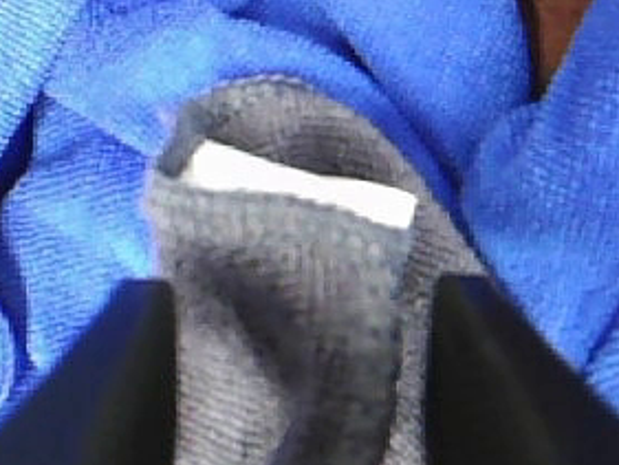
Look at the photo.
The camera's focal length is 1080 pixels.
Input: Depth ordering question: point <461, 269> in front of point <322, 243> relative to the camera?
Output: nope
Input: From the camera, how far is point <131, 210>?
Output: 17.2 centimeters
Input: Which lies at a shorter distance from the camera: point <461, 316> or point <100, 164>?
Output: point <461, 316>
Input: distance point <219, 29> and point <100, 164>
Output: 3.1 centimeters
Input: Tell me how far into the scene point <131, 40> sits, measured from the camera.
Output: 16.9 centimeters
